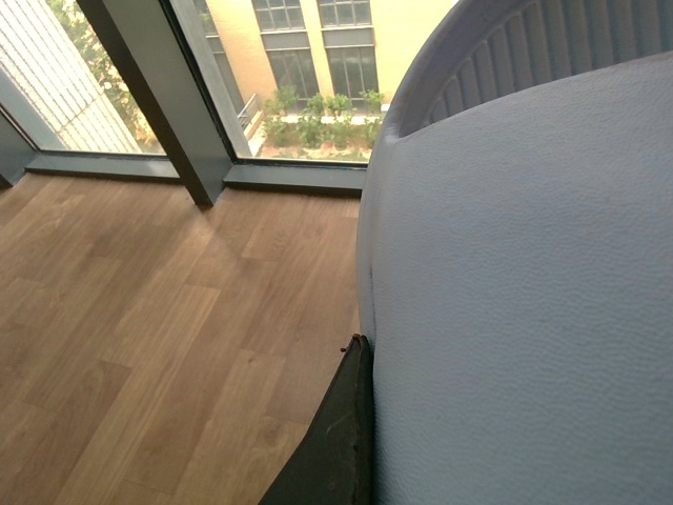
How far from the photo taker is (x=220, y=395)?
831 mm

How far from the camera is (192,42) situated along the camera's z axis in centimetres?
105.2

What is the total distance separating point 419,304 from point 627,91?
48mm

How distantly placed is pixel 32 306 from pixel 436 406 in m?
1.318

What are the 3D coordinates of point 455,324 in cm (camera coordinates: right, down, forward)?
(2.0, 1.1, 6.9)

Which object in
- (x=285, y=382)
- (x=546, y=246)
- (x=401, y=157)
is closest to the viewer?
(x=546, y=246)

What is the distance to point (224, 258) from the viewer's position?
108.1 cm

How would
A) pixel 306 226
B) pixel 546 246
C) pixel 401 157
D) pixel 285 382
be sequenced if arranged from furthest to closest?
pixel 306 226
pixel 285 382
pixel 401 157
pixel 546 246

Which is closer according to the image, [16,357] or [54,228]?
[16,357]

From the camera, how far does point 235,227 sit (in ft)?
3.780

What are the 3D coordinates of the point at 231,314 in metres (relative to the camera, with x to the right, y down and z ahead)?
(-0.237, 0.129, 0.958)

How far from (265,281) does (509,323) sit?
960 millimetres

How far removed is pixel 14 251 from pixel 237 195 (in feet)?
2.327

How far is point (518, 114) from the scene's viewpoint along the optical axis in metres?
0.075

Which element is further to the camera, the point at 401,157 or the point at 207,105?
the point at 207,105

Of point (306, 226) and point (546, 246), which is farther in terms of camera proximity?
point (306, 226)

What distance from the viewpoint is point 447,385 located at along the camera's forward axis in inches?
2.69

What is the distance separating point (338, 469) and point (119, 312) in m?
1.107

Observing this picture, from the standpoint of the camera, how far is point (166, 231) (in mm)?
1196

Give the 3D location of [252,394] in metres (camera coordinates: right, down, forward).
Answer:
(-0.162, 0.267, 0.818)

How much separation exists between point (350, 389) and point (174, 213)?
50.42 inches

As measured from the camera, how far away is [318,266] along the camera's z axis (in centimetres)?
100.3

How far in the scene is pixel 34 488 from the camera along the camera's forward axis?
786mm
